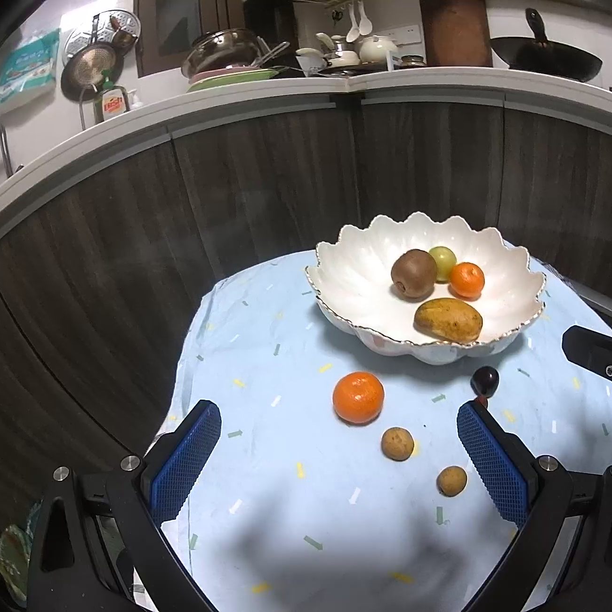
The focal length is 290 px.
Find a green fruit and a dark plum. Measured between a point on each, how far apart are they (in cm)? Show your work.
Green fruit: at (444, 262), depth ~ 36.6 cm
Dark plum: at (485, 379), depth ~ 24.3 cm
Gap in the image plane ~ 13.3 cm
Depth gap = 36.6 - 24.3 = 12.3 cm
Distance = sqrt(gap in the image plane**2 + depth gap**2) = sqrt(13.3**2 + 12.3**2) = 18.1 cm
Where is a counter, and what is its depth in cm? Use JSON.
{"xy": [390, 85], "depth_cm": 46.4}
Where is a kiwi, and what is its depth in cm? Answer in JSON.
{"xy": [414, 274], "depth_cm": 33.7}
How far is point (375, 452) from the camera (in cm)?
22.4
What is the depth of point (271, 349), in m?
0.33
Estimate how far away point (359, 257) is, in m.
0.41
